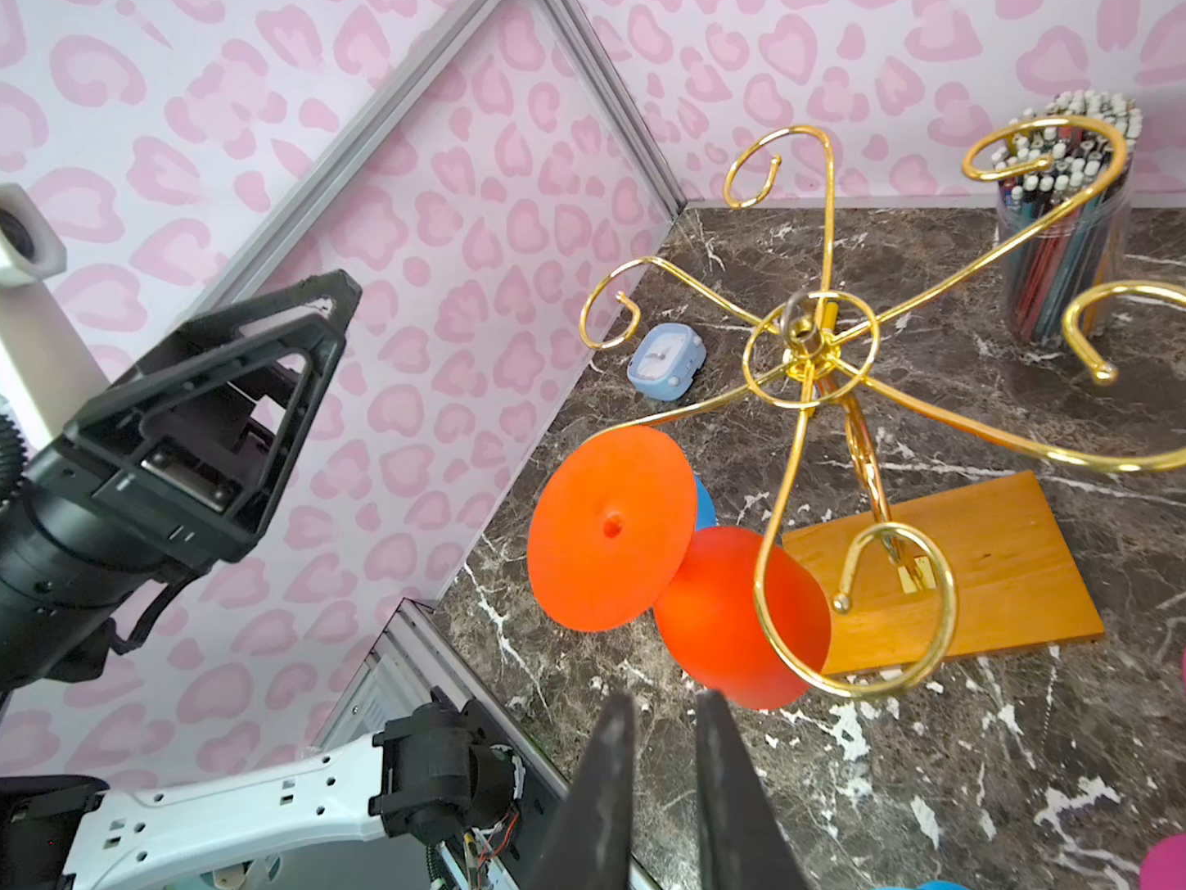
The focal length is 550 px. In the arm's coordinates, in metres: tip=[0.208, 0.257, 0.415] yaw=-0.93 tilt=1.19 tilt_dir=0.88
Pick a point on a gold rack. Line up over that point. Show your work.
Gold rack: at (820, 343)
Going straight down, the gripper lands at: (958, 826)
Error right in the image ≈ 0.031 m, ignoring height (the point only appears left of the landing spot because of the viewpoint)
Error up in the image ≈ 0.140 m
Image right, in the arm's axes = (cos(yaw), sin(yaw)) = (cos(-0.93), sin(-0.93)) = (0.598, -0.802)
Image up, in the arm's axes = (-sin(yaw), cos(yaw)) = (0.802, 0.598)
Move = error right × image right + error up × image up = 0.031 × (0.598, -0.802) + 0.140 × (0.802, 0.598) = (0.131, 0.059) m
Goal = tip + move = (0.208, 0.257) + (0.131, 0.059) = (0.339, 0.316) m
Distance to move = √(0.131² + 0.059²) = 0.144 m
Lined up before moving (within 0.02 m)? 0.144 ≥ 0.02, so no
